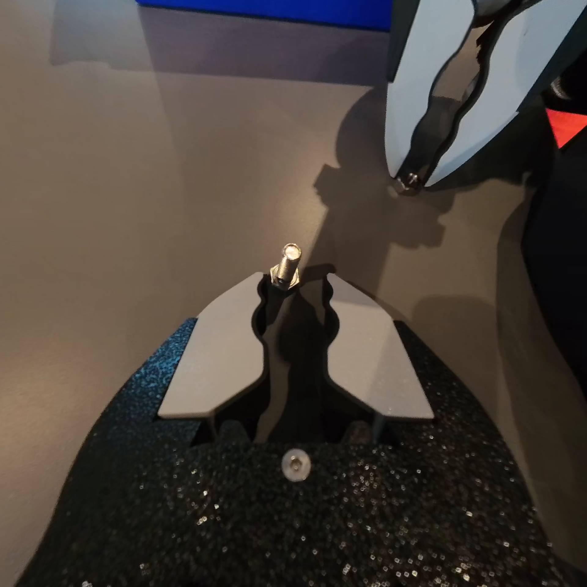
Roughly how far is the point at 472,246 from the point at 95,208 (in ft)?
0.817

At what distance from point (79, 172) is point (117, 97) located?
0.213 ft

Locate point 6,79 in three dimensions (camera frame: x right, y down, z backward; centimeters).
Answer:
(-18.6, -13.9, -16.0)

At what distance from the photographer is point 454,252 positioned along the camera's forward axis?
0.175 meters

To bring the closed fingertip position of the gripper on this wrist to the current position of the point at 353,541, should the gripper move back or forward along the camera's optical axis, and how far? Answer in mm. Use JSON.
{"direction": "back", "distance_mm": 103}

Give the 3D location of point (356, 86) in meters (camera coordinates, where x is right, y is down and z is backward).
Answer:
(0.053, -0.174, -0.207)

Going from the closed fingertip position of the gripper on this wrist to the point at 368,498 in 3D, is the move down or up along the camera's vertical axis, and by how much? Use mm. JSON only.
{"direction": "down", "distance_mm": 47}

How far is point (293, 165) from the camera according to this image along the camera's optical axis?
0.576 ft

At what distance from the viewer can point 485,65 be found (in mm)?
127

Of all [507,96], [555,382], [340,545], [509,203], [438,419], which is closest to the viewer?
[340,545]

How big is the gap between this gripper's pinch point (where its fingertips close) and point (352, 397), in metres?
0.087

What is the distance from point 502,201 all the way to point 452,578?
242 millimetres

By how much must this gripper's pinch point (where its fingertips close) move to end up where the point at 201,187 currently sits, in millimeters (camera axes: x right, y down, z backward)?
(-60, -60, -16)

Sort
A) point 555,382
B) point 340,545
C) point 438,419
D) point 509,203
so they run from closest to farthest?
point 340,545
point 438,419
point 555,382
point 509,203

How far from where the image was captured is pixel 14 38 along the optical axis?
6.67 inches

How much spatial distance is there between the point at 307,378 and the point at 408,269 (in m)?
0.099

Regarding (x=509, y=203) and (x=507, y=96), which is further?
(x=509, y=203)

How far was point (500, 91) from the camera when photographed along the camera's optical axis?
130 mm

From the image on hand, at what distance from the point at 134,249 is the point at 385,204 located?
16.7 centimetres

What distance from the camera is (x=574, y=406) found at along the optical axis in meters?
0.154

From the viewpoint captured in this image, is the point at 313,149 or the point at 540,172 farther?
the point at 540,172

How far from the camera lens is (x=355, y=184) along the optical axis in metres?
0.179

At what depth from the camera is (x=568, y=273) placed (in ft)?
0.500

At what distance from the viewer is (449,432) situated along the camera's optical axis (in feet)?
0.194

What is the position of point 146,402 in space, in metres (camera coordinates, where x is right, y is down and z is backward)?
(-0.039, 0.029, -0.065)

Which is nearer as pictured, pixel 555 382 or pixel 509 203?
pixel 555 382

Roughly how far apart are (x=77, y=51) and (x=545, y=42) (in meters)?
0.282
